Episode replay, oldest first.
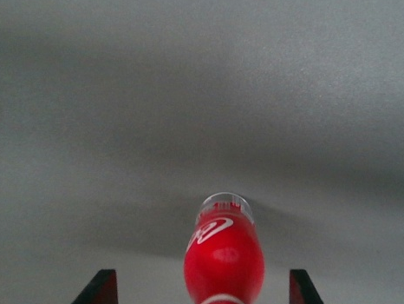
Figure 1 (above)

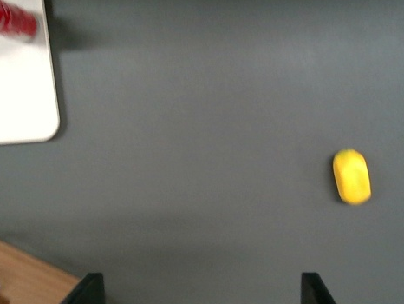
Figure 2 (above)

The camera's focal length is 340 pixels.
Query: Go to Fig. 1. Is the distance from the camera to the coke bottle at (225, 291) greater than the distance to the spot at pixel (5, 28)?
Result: nope
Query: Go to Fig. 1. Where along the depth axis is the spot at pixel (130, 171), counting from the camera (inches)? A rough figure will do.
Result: The camera's distance to the spot at pixel (130, 171) comes out to 12 in.
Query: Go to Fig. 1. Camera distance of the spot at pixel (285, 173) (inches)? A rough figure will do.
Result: The spot at pixel (285, 173) has a depth from the camera of 12 in.
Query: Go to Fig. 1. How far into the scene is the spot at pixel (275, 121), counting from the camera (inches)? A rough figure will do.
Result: The spot at pixel (275, 121) sits 12 in from the camera.
